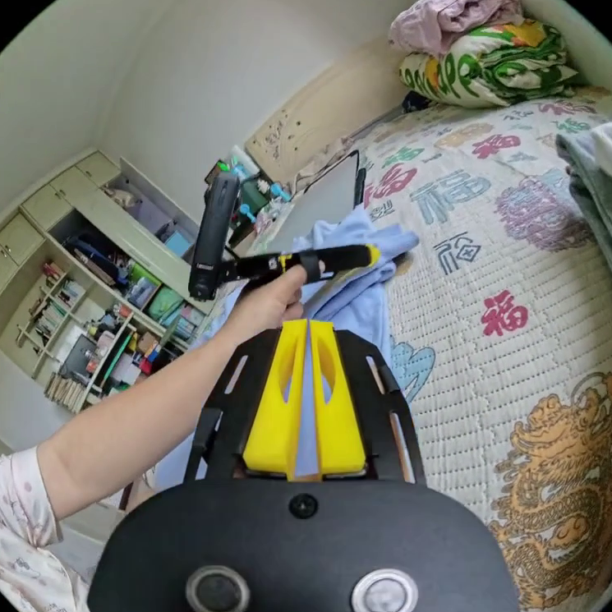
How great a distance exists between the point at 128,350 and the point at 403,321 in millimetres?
6685

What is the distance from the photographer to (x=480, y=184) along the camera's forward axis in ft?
2.26

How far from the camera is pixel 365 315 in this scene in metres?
0.67

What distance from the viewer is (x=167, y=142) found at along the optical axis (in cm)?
433.1

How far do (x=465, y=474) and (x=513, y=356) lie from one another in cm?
23.7

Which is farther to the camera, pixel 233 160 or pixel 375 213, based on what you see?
pixel 233 160

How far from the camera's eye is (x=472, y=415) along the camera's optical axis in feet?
1.09

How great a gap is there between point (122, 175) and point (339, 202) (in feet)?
23.39

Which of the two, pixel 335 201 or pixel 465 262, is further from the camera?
pixel 335 201

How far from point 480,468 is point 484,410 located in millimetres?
105

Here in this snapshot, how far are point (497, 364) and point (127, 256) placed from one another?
7046mm

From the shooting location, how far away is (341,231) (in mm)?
1117

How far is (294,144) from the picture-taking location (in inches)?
159.59

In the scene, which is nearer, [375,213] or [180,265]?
[375,213]

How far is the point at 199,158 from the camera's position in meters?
4.61

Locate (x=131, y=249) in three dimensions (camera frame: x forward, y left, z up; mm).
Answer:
(4948, 4390, 1540)

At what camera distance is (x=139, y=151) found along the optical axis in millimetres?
4474

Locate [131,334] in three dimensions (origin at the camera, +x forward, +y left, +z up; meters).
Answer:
(4.857, 4.349, -0.604)

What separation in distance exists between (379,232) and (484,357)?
0.68 meters

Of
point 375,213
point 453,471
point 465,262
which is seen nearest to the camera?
point 453,471

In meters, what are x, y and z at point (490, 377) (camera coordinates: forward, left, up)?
(0.346, -0.348, -0.125)

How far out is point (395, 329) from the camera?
59.4 centimetres

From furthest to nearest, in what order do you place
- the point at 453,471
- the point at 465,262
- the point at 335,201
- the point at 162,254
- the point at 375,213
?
the point at 162,254 → the point at 335,201 → the point at 375,213 → the point at 465,262 → the point at 453,471
